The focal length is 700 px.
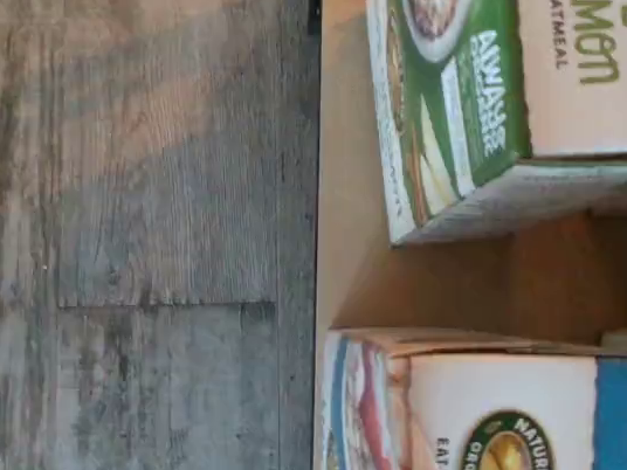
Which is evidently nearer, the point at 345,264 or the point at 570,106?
the point at 570,106

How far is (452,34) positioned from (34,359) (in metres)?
0.339

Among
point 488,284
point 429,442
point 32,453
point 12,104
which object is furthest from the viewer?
point 12,104

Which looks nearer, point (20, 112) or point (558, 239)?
point (558, 239)

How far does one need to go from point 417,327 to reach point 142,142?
21.3 centimetres

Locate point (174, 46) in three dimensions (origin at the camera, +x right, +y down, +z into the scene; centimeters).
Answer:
(-8.7, -11.9, 45.7)

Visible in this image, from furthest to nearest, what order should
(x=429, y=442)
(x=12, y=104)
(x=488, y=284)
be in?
(x=12, y=104)
(x=488, y=284)
(x=429, y=442)

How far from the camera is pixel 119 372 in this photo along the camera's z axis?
1.412 feet

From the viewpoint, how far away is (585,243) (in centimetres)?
36.1

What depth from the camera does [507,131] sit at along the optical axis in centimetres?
16.1

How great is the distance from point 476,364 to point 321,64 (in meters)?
0.251

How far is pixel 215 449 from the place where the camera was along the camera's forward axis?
16.73 inches

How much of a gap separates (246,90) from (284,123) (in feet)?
0.105

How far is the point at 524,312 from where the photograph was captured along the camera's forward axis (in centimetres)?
35.4

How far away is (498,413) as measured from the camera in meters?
0.154

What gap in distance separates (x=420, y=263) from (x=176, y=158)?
0.178 meters

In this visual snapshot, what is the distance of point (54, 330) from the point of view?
17.07 inches

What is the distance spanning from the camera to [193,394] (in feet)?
1.406

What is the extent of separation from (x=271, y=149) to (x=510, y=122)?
298mm

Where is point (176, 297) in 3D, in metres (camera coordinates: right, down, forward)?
(-0.084, 0.039, 0.436)

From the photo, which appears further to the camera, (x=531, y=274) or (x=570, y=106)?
(x=531, y=274)

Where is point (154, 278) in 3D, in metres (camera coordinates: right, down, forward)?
(-0.097, 0.027, 0.438)

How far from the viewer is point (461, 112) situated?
0.637 ft
